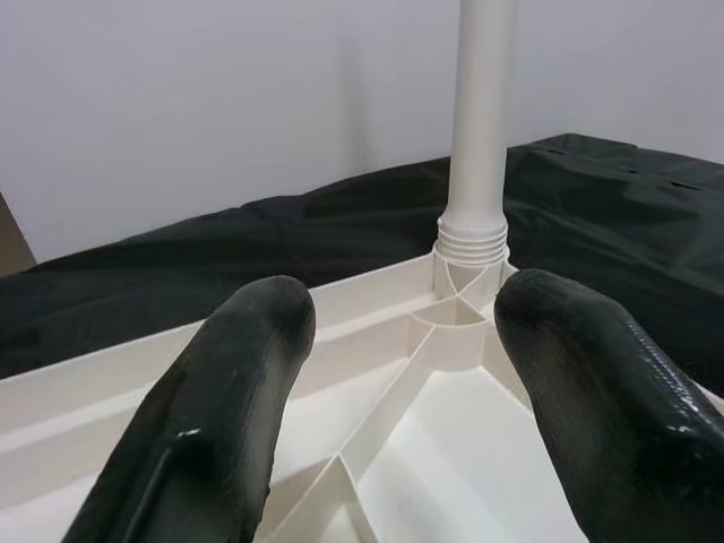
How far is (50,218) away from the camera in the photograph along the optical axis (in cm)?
38.5

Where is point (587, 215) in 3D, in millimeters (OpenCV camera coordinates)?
(246, -62, 493)

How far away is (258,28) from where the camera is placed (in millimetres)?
417

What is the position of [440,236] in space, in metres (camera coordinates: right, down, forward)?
(0.056, -0.025, 0.329)

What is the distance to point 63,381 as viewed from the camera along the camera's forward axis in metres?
0.249

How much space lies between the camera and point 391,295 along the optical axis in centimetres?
32.5

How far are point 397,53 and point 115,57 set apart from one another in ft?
0.916

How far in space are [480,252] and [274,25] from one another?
0.297m

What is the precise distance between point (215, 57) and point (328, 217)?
18.6cm

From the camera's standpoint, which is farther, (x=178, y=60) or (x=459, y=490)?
(x=178, y=60)

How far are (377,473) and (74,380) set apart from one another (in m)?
0.175

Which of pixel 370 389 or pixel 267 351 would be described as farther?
pixel 370 389

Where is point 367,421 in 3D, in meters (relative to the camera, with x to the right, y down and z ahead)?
(0.002, 0.075, 0.226)

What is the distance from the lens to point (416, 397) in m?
0.266

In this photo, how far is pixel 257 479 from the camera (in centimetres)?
6.9

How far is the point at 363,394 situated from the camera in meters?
0.264

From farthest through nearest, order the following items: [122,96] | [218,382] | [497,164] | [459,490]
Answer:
[122,96] → [497,164] → [459,490] → [218,382]

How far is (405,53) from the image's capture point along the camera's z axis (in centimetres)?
49.9

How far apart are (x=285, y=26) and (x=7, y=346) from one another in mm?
357

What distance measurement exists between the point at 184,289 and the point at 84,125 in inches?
6.35

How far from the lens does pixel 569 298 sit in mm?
78

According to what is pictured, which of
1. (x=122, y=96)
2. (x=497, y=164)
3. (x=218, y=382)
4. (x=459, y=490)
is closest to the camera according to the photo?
(x=218, y=382)

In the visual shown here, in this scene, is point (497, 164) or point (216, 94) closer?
point (497, 164)
